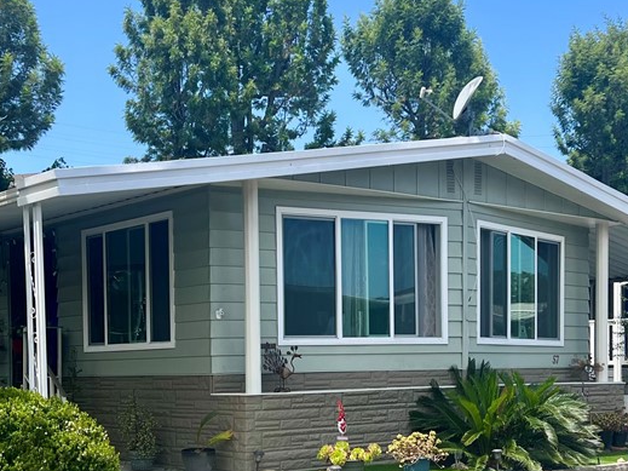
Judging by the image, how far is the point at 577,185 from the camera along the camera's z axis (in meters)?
14.9

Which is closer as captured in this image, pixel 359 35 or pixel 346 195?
pixel 346 195

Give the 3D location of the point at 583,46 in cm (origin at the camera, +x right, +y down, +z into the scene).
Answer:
(868, -606, 3208)

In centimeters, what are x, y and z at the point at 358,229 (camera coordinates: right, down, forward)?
(59, -8, 1312)

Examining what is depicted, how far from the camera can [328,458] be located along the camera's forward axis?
36.6 ft

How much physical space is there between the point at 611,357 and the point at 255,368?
1246cm

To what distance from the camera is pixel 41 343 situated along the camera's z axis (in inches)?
392

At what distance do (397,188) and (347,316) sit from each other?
1.84m

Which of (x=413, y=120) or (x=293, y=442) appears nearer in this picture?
(x=293, y=442)

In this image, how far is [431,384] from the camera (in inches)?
524

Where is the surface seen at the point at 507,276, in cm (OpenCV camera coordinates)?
(292, 62, 1490)

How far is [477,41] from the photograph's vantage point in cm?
3382

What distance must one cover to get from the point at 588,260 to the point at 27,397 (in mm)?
10713

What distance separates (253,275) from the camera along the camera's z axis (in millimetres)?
11735

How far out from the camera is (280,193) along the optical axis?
40.8 feet

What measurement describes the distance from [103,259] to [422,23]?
72.0 ft

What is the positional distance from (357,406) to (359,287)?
5.22 ft

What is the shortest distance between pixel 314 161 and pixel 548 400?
4478mm

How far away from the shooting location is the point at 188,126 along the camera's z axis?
29925 millimetres

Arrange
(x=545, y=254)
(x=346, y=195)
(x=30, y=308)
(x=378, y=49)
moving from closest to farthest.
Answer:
(x=30, y=308)
(x=346, y=195)
(x=545, y=254)
(x=378, y=49)

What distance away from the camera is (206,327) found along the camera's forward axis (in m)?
11.9

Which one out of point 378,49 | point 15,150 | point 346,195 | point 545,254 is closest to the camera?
point 346,195

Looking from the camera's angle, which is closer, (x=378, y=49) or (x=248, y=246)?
(x=248, y=246)
